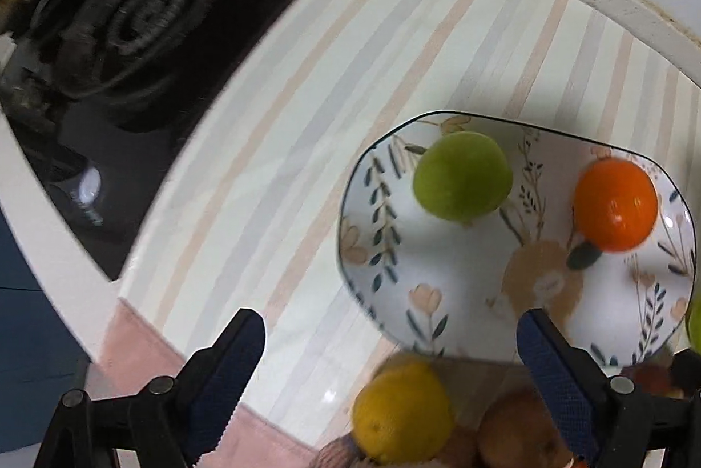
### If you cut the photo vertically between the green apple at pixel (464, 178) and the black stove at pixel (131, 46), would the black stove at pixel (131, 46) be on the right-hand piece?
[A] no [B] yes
[A] no

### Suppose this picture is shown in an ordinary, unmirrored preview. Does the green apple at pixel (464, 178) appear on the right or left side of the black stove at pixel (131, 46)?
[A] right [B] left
[A] right

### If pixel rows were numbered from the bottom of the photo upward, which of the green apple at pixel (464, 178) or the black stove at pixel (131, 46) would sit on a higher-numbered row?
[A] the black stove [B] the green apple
[A] the black stove

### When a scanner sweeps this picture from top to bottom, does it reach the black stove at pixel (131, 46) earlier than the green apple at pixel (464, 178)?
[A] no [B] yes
[B] yes

